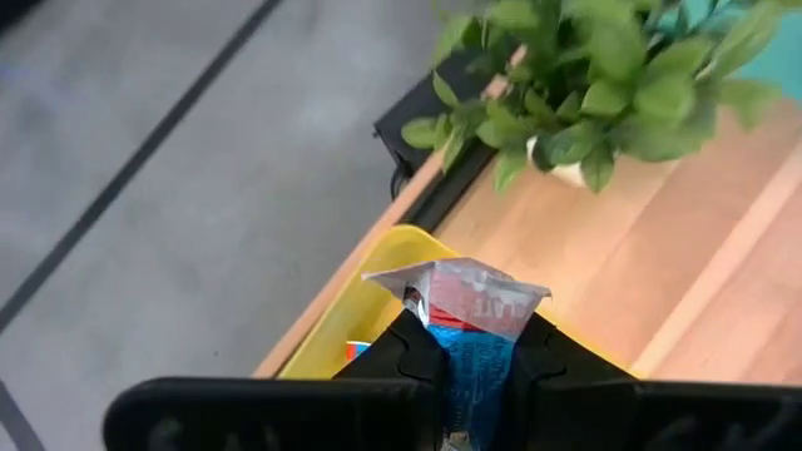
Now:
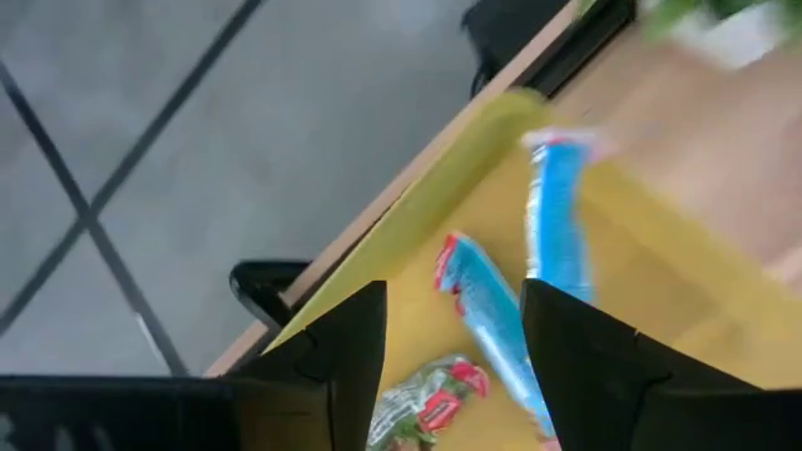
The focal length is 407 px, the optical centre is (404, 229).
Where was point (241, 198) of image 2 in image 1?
[165, 309]
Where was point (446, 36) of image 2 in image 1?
[365, 137]
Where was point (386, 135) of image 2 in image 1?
[316, 232]
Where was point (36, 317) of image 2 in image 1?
out of view
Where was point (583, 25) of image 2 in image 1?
[458, 159]
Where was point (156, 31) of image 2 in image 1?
[70, 146]
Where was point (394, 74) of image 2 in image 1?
[319, 174]
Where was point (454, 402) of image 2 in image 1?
out of view
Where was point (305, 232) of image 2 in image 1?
[238, 338]
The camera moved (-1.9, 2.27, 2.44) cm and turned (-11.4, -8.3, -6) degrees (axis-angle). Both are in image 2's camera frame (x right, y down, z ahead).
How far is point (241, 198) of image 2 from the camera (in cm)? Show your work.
In image 1: (165, 309)
Lens distortion: small
With the camera's turn undone = (165, 309) rotated by (11.4, 8.3, 6) degrees = (239, 204)
Parallax in y = 204 - 198 = 6 px, too small to triangulate
Depth ≈ 136.8 cm
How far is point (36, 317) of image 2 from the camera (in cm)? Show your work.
In image 1: out of view, so can't triangulate
Depth ≈ 166.1 cm
